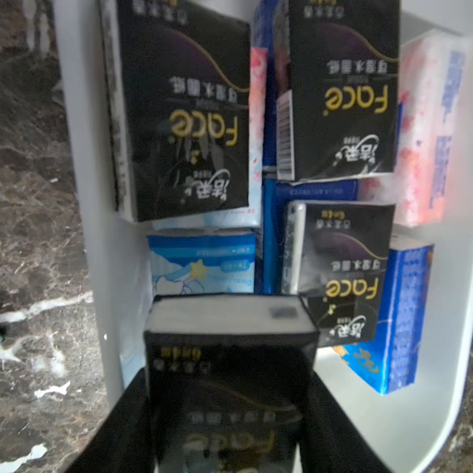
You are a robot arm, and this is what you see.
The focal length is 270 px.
[request] Which of the two gets the smaller horizontal pixel coordinate, the pink-and-white pack at (430, 123) or the star?
[reply] The star
[request] Cutting away the image from the bottom up, is the pink-and-white pack at (430, 123) gone before the star?
[reply] No
[request] To move the view from the pink-and-white pack at (430, 123) over to the star, should the camera pan left or right?
[reply] Left
[request] Holding the gripper still, which way must the blue pack at (403, 319) be shifted, left or right as the camera sees it, to end up at the gripper?
[reply] Left
[request] Is there more horizontal room between the blue pack at (403, 319) and the left edge of the photo than between it and the right edge?
[reply] Yes
